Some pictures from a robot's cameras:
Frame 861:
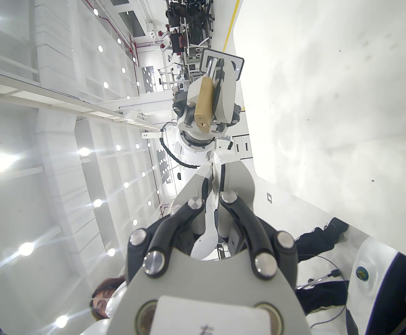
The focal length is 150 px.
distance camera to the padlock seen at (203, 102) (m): 0.19
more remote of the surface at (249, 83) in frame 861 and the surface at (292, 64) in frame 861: surface at (249, 83) in frame 861
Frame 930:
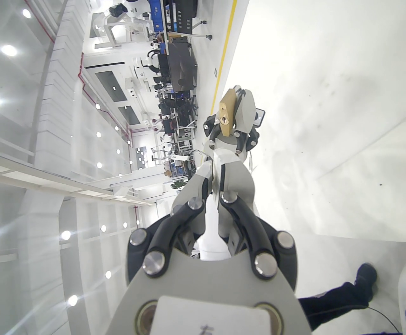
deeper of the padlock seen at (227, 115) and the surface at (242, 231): padlock seen at (227, 115)
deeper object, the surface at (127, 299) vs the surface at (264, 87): surface at (264, 87)
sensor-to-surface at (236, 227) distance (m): 0.08
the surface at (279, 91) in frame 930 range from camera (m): 0.36
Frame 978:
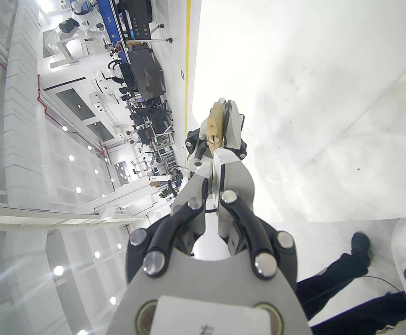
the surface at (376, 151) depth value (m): 0.19
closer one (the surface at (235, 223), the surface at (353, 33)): surface at (235, 223)
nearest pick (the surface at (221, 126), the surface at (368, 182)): surface at (221, 126)
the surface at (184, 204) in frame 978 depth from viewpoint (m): 0.09
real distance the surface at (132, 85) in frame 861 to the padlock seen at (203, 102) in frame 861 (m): 8.36
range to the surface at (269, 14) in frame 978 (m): 0.24
